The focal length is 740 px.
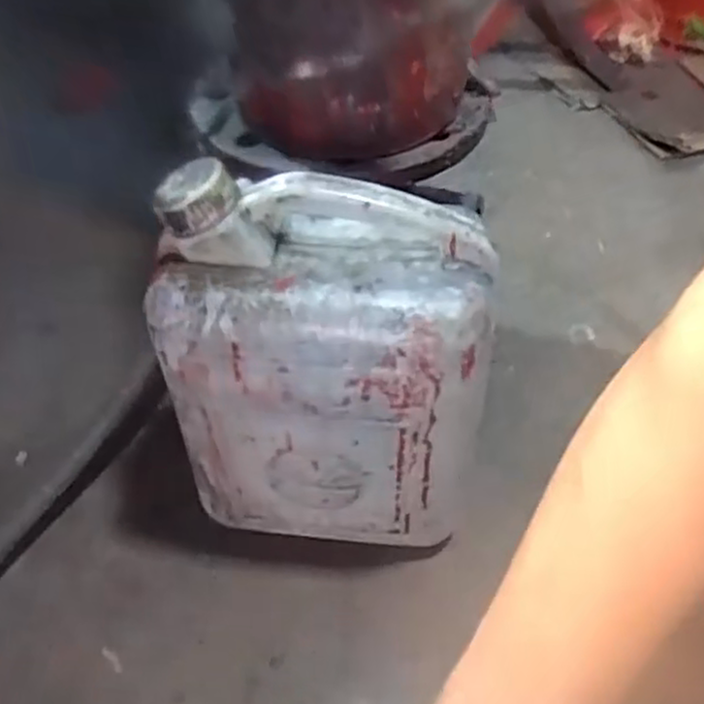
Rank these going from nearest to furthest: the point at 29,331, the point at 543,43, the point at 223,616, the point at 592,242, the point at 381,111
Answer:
the point at 381,111, the point at 223,616, the point at 29,331, the point at 592,242, the point at 543,43

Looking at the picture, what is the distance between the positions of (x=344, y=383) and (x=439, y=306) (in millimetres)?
67

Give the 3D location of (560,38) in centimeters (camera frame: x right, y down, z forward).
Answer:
(28.6, -43.3, 103.1)

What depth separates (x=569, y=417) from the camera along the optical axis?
0.623 metres

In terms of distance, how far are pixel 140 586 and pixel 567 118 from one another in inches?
28.28

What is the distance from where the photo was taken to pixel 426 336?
38.5 cm

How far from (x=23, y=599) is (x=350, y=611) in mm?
236

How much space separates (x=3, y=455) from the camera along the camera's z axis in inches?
24.24

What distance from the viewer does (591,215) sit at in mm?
805

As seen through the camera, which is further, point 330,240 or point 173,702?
point 173,702

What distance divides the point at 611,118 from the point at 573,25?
213 mm

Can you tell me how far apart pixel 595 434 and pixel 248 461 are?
231 millimetres

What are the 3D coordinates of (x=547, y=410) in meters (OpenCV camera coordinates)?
(0.163, 0.049, 0.628)

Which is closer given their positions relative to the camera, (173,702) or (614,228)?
(173,702)

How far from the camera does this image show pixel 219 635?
0.513 m

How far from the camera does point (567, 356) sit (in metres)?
0.672

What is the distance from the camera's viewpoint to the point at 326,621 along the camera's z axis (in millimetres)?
522

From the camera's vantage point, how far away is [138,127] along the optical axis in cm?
97.2

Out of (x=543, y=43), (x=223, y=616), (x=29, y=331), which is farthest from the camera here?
(x=543, y=43)

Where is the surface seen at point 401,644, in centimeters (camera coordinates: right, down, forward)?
(3.4, 20.0, 51.5)

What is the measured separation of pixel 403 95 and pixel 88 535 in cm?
39.2

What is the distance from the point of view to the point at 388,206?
0.382m
